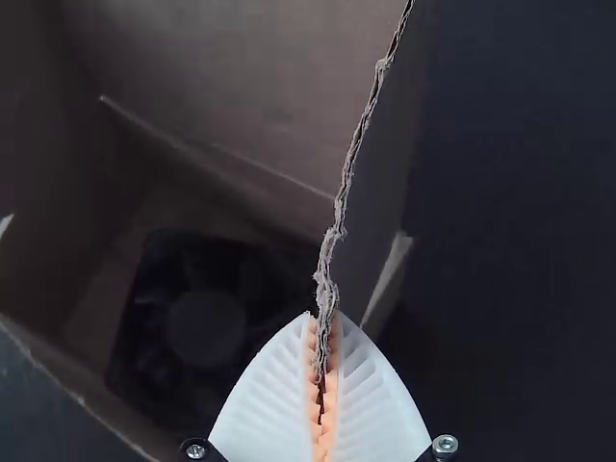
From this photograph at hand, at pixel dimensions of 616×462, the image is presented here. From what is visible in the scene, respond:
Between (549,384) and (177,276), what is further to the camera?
(177,276)

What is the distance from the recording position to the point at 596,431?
9.43 inches

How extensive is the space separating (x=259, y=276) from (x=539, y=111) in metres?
0.189

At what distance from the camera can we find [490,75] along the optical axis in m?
0.288

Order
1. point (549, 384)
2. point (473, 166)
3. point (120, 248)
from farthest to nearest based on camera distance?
point (120, 248) > point (473, 166) > point (549, 384)

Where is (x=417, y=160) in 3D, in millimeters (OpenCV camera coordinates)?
(57, -46, 289)

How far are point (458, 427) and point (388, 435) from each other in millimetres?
174

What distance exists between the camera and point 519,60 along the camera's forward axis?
0.285m

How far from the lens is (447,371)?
26.6 centimetres

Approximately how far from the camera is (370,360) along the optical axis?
12.3cm

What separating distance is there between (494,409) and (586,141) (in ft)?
0.534

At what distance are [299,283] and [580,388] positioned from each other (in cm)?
16.9

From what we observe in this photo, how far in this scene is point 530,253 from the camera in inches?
10.48

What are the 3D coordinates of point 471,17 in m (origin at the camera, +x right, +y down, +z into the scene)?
(0.099, -0.143, 0.296)

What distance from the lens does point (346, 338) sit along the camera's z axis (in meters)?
0.129

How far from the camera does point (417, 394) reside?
0.876 feet

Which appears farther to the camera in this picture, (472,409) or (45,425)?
(45,425)

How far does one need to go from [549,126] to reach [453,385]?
157 millimetres

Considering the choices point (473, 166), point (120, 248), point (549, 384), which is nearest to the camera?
point (549, 384)

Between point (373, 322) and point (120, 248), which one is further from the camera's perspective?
point (120, 248)

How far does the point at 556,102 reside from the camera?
10.87 inches

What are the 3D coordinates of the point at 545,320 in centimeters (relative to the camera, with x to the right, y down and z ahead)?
(12.3, 4.2, 25.8)

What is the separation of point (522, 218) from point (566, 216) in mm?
27
